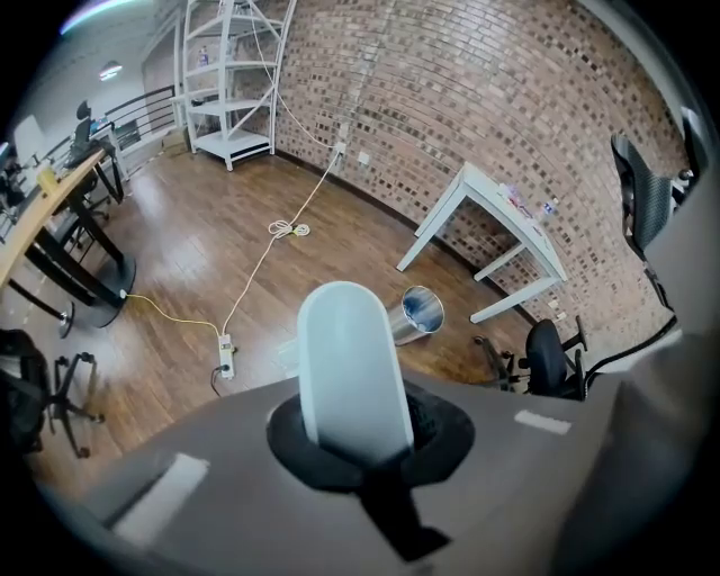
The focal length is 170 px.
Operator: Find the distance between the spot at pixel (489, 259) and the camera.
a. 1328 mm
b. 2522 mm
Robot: a
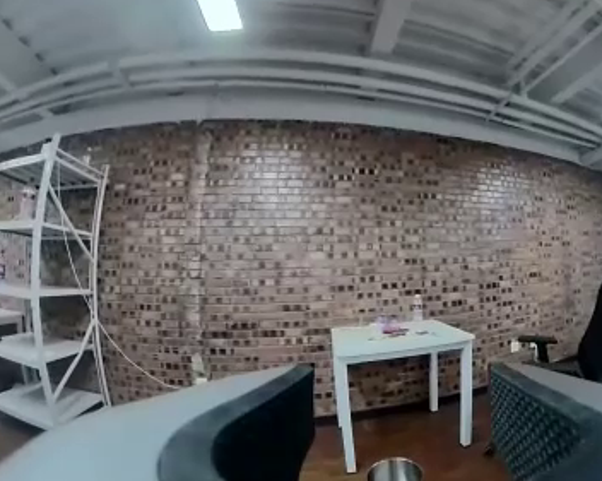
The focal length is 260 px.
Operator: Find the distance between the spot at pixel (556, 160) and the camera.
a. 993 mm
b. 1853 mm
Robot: b
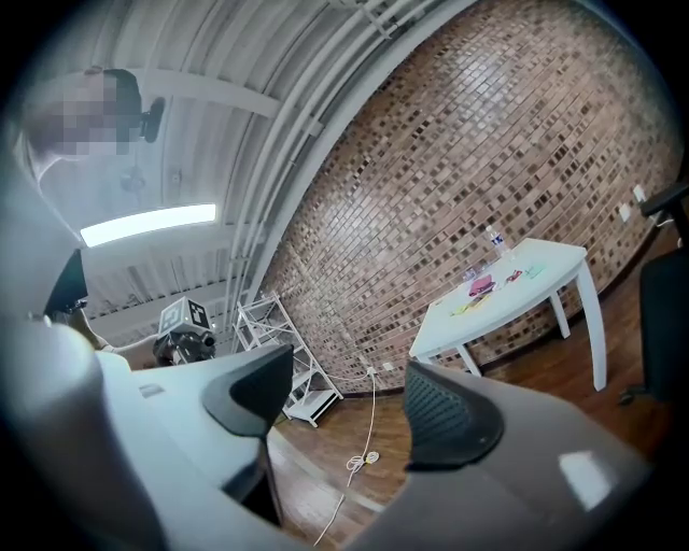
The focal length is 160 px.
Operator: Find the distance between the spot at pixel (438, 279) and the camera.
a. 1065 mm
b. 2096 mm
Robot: a
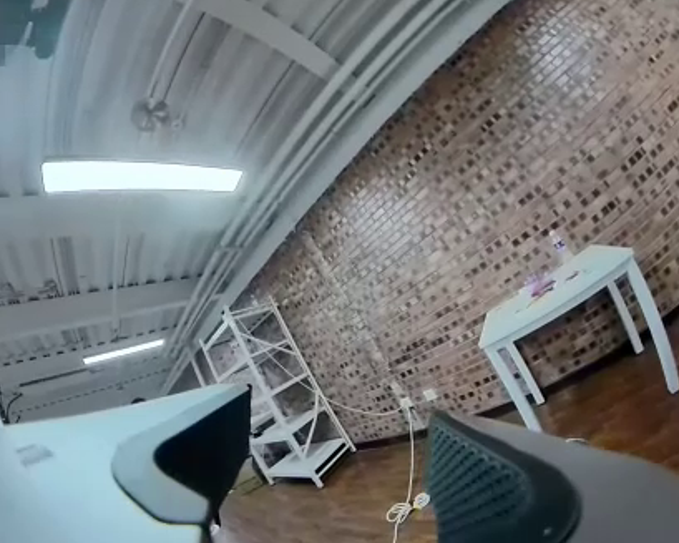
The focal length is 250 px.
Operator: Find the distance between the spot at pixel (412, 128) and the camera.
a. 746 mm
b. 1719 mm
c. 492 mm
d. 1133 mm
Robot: b
